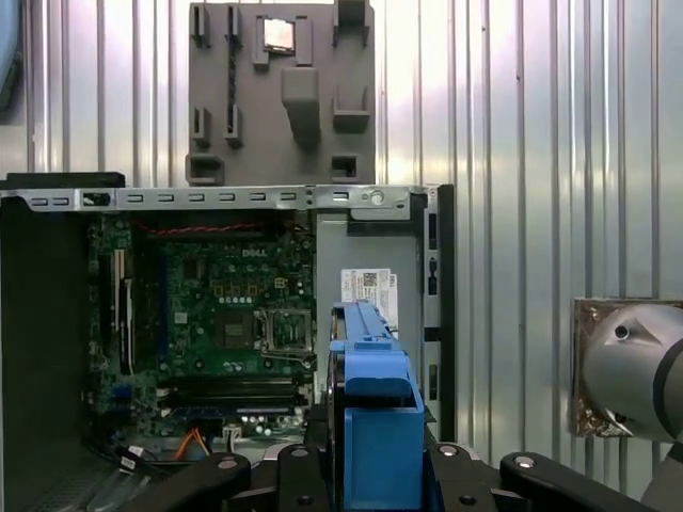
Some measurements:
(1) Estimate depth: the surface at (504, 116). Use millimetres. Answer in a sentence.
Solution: From the viewpoint of this photo, the surface at (504, 116) is 487 mm away.
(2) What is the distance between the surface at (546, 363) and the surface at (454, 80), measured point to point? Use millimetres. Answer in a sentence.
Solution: The straight-line distance between the surface at (546, 363) and the surface at (454, 80) is 345 mm.
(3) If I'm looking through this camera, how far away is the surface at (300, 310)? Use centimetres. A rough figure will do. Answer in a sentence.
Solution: The surface at (300, 310) is at a depth of 45 cm.
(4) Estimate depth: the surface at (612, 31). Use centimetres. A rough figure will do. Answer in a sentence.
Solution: Measured from the camera, the surface at (612, 31) is 49 cm away.
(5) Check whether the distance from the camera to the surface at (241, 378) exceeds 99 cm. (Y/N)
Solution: N
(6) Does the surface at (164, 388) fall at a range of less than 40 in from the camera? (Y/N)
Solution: Y
